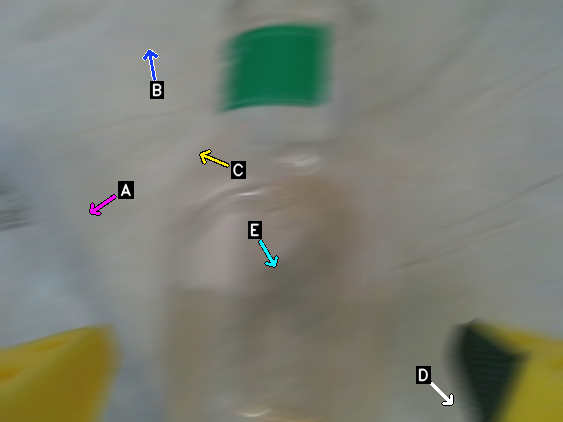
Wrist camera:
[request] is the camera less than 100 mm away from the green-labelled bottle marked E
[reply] No.
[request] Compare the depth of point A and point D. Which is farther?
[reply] Point A.
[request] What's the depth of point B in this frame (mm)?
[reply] 139 mm.
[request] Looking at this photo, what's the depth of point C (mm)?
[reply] 135 mm.
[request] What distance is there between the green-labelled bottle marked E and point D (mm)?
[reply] 79 mm.
